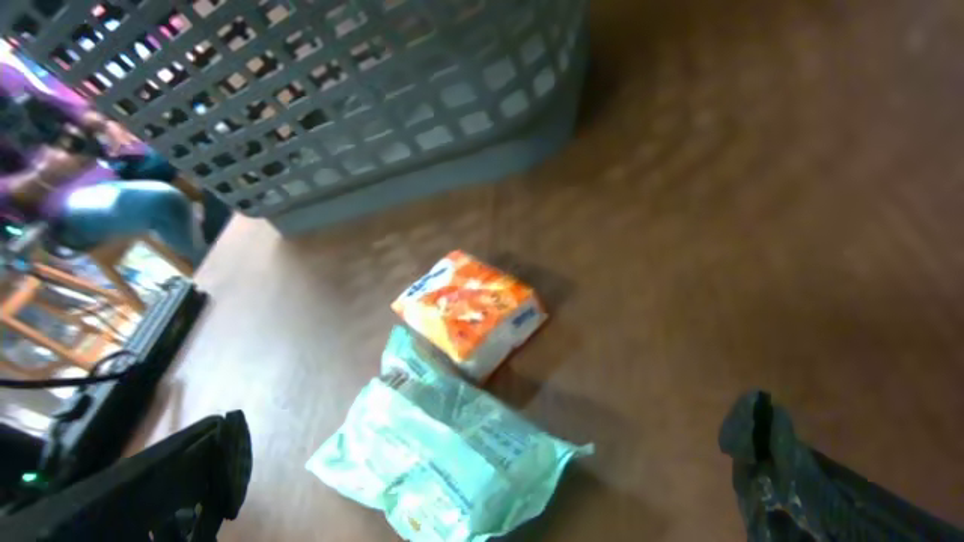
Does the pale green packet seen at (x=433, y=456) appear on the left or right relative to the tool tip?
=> left
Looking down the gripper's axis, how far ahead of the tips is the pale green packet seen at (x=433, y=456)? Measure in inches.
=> 2.4
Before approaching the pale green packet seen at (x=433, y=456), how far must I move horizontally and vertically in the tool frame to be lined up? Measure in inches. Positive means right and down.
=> -0.6, 2.5
